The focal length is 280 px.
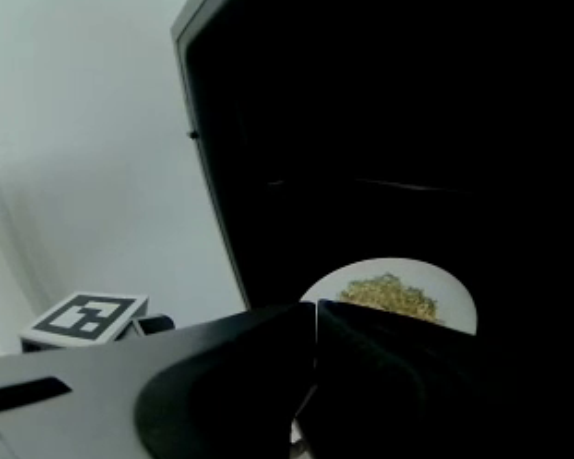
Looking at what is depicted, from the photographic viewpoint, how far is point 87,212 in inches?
15.77

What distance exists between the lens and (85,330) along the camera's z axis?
155 mm

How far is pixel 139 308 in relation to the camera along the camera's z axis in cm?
18.5

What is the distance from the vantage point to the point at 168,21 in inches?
14.32
